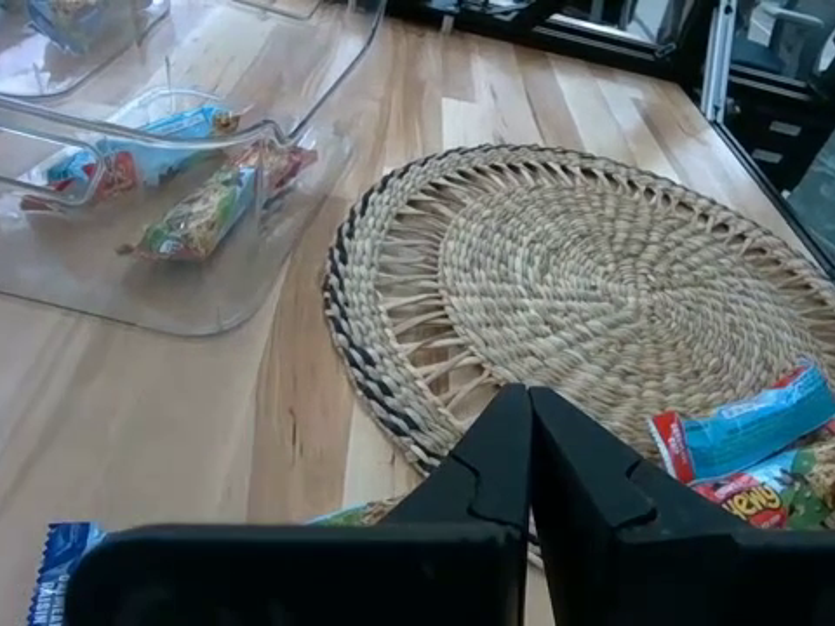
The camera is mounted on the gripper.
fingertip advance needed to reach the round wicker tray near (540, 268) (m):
0.247
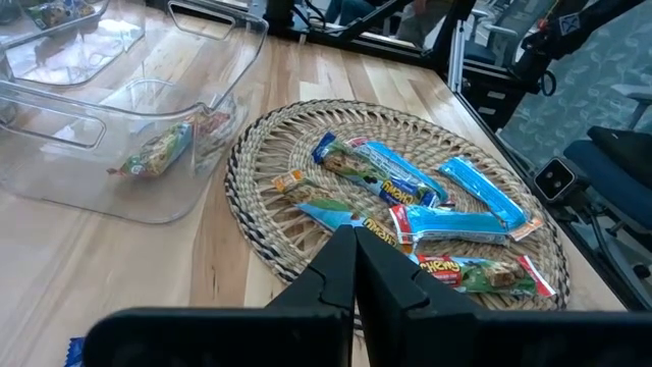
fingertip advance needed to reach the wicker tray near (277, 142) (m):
0.251
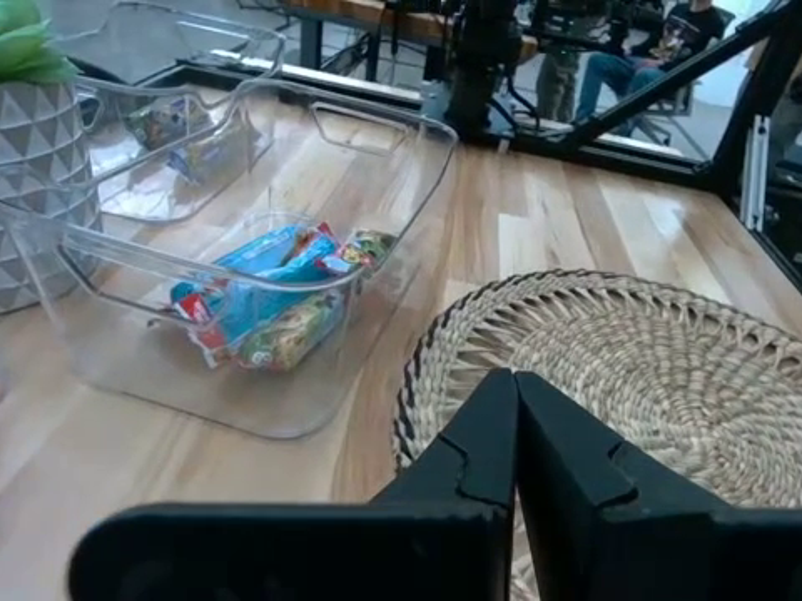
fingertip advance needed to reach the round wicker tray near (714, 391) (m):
0.239
